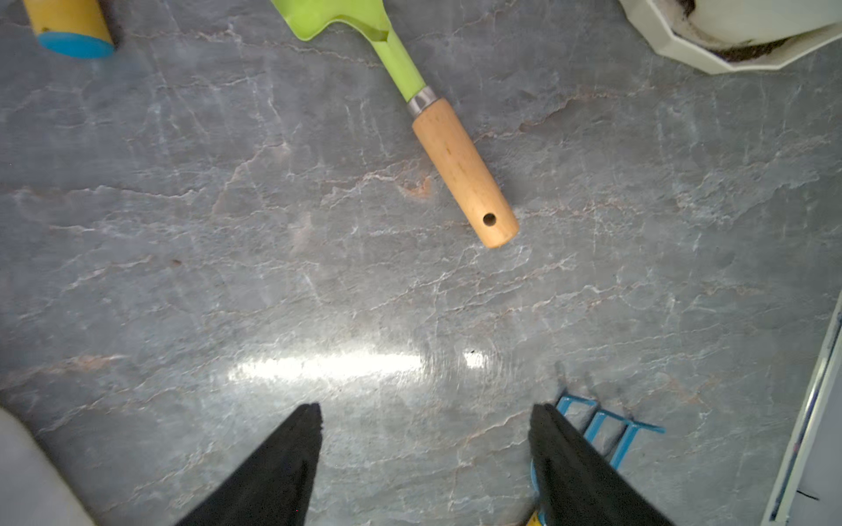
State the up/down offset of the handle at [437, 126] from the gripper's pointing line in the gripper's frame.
In the gripper frame, the vertical correction needed to align with the handle at [437, 126] is 3.0 inches up.
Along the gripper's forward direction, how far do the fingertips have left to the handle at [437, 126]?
Ignoring sideways offset, the handle at [437, 126] is ahead of the fingertips along the gripper's pointing direction by 4.0 inches.
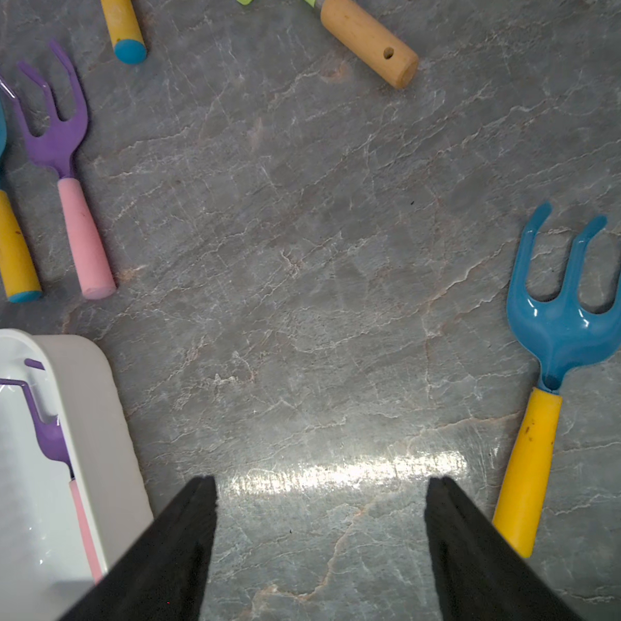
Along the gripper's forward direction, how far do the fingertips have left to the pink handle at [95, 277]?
Ignoring sideways offset, the pink handle at [95, 277] is ahead of the fingertips along the gripper's pointing direction by 8.3 inches.
